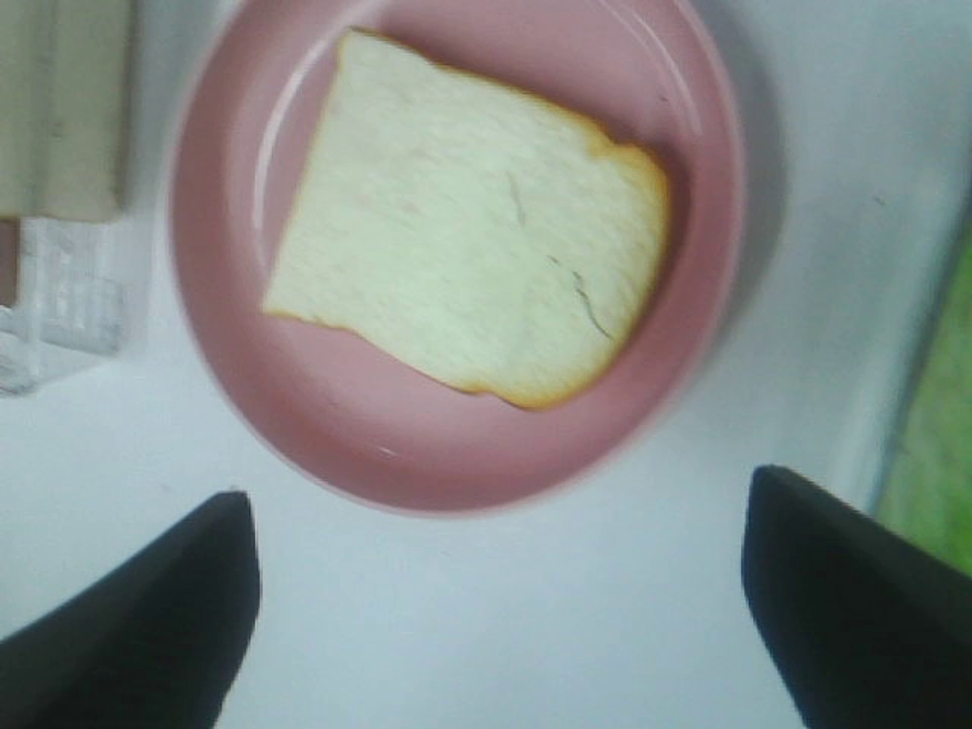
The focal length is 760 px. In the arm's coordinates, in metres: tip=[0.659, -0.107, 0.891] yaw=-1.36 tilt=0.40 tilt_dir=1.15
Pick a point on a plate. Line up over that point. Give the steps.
Plate: pixel (383, 433)
Spot straight below the gripper: (609, 380)
Gap right in the image ≈ -0.084 m
Gap up in the image ≈ -0.028 m
Image right, in the arm's axes = (cos(yaw), sin(yaw)) = (cos(-1.36), sin(-1.36)) = (0.209, -0.978)
Image up, in the arm's axes = (-sin(yaw), cos(yaw)) = (0.978, 0.209)
Move = gap right × image right + gap up × image up = -0.084 × (0.209, -0.978) + (-0.028) × (0.978, 0.209) = (-0.045, 0.076) m
New position = tip + move = (0.659, -0.107) + (-0.045, 0.076) = (0.614, -0.031) m
Distance to move = √((-0.045)² + 0.076²) = 0.088 m
Lined up before the move (within 0.02 m)? 0.088 ≥ 0.02, so no
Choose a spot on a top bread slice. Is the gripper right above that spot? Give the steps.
Top bread slice: pixel (474, 228)
Spot straight below the gripper: (609, 380)
Gap right in the image ≈ -0.042 m
Gap up in the image ≈ 0.049 m
Image right, in the arm's axes = (cos(yaw), sin(yaw)) = (cos(-1.36), sin(-1.36)) = (0.209, -0.978)
Image up, in the arm's axes = (-sin(yaw), cos(yaw)) = (0.978, 0.209)
Move = gap right × image right + gap up × image up = -0.042 × (0.209, -0.978) + 0.049 × (0.978, 0.209) = (0.039, 0.051) m
New position = tip + move = (0.659, -0.107) + (0.039, 0.051) = (0.698, -0.056) m
Distance to move = √(0.039² + 0.051²) = 0.064 m
Lined up (within 0.02 m)? 0.064 ≥ 0.02, so no
